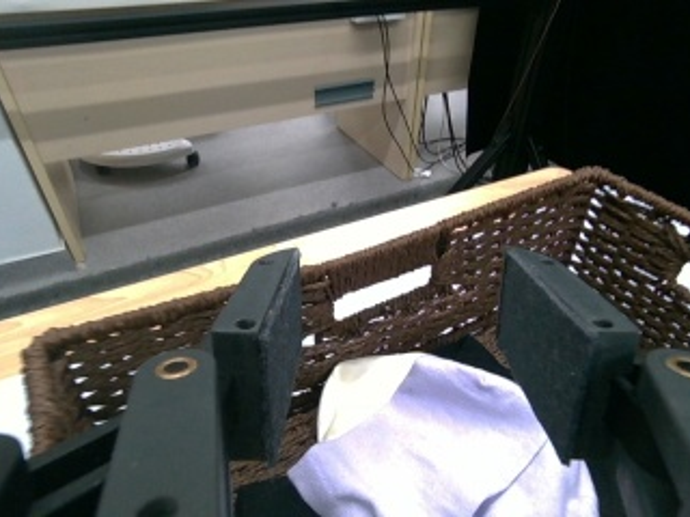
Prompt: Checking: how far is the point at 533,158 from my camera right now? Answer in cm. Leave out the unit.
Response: 151

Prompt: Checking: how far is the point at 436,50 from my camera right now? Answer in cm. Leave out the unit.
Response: 157

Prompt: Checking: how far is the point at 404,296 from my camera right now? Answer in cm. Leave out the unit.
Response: 31

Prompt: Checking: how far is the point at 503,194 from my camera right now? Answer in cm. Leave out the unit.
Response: 60

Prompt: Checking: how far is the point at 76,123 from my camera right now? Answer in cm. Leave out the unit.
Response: 123

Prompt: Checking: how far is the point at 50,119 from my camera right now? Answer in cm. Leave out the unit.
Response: 120

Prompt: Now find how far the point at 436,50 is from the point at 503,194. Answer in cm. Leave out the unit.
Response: 116

